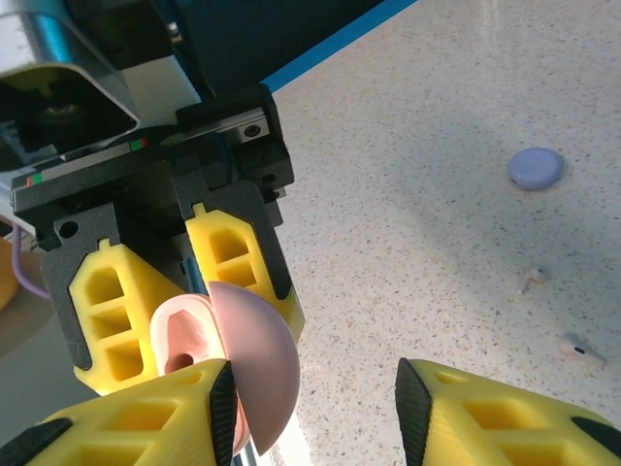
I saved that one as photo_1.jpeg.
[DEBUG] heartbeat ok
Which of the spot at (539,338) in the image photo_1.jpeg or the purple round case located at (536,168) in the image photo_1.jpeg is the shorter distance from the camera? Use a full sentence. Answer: Between the spot at (539,338) in the image photo_1.jpeg and the purple round case located at (536,168) in the image photo_1.jpeg, the lens is nearest to the spot at (539,338) in the image photo_1.jpeg.
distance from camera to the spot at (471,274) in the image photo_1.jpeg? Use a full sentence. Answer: The scene depth at the spot at (471,274) in the image photo_1.jpeg is 37.8 centimeters.
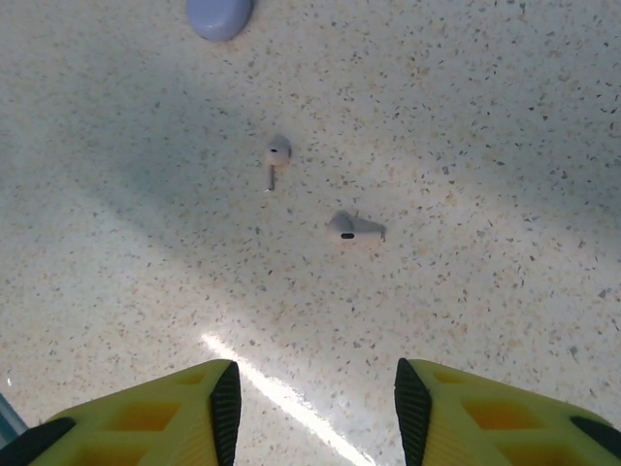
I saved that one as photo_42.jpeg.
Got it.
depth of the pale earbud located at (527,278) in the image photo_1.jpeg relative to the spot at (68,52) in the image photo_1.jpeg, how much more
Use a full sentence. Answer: How much farther the pale earbud located at (527,278) in the image photo_1.jpeg is than the spot at (68,52) in the image photo_1.jpeg from the camera: 28.0 centimeters.
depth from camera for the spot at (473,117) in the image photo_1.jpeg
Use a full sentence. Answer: Along the camera's viewing axis, the spot at (473,117) in the image photo_1.jpeg is 47.9 centimeters out.
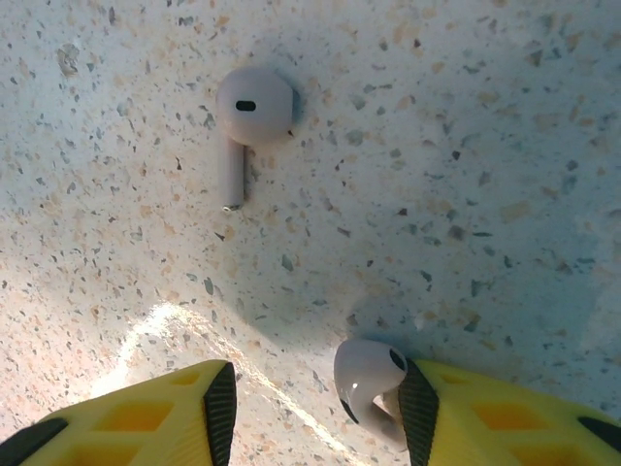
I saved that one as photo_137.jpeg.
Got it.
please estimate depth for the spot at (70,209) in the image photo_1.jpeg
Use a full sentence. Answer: The estimated depth of the spot at (70,209) in the image photo_1.jpeg from the camera is 12.6 centimeters.
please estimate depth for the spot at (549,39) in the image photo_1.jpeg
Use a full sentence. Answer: As far as I can tell, the spot at (549,39) in the image photo_1.jpeg is 49.8 centimeters from the camera.
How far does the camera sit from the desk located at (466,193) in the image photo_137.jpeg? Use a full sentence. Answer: The distance between the lens and the desk located at (466,193) in the image photo_137.jpeg is 7.6 centimeters.
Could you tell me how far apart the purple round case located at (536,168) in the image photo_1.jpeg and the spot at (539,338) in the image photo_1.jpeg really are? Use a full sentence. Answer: The straight-line distance between the purple round case located at (536,168) in the image photo_1.jpeg and the spot at (539,338) in the image photo_1.jpeg is 17.4 centimeters.
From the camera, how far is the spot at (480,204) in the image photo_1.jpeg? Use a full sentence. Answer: The spot at (480,204) in the image photo_1.jpeg lies at roughly 41.4 centimeters from the camera.
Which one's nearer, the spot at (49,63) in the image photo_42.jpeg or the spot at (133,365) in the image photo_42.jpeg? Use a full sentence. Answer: Between the spot at (49,63) in the image photo_42.jpeg and the spot at (133,365) in the image photo_42.jpeg, the one closer to the camera is the spot at (133,365) in the image photo_42.jpeg.
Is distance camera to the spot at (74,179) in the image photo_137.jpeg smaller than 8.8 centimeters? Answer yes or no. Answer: No
